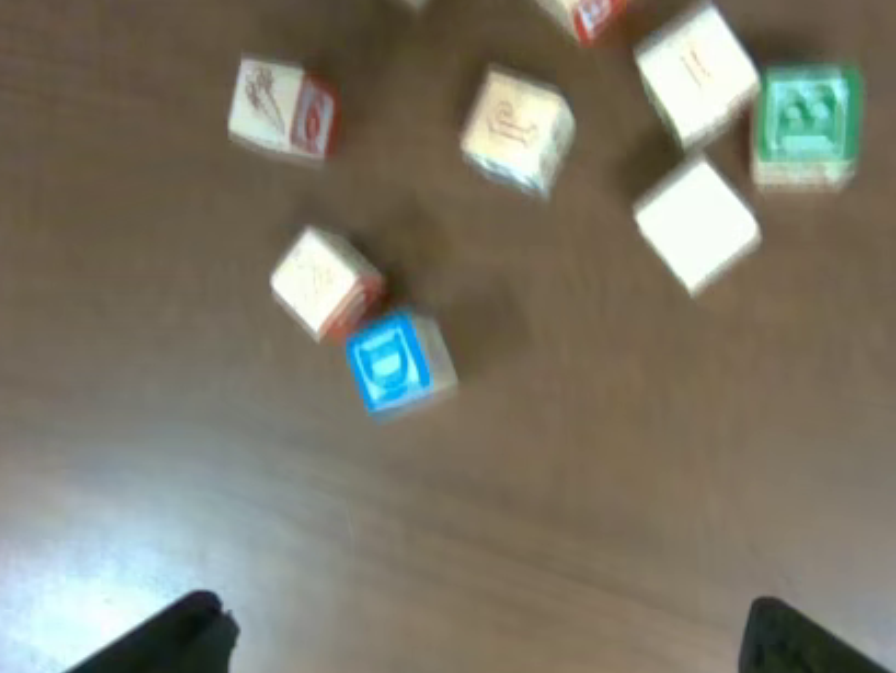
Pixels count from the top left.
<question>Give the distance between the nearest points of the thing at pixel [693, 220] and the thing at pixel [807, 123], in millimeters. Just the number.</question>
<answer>10</answer>
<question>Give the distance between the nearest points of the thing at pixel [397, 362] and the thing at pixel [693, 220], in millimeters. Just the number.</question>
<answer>87</answer>
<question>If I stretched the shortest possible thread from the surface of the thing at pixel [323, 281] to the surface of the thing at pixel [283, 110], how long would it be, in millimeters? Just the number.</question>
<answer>33</answer>
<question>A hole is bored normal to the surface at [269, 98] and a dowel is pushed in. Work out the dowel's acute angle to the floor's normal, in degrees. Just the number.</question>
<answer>1</answer>
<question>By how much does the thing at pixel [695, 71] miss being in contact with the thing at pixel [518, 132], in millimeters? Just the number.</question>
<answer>27</answer>
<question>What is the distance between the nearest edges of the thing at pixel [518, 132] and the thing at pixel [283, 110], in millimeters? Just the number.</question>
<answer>70</answer>
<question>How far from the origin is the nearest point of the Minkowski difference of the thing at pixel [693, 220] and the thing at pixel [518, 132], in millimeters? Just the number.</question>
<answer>37</answer>
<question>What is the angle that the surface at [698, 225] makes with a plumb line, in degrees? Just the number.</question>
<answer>87</answer>
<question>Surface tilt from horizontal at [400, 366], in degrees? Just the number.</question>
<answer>2</answer>
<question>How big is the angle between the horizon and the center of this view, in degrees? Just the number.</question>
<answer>70</answer>
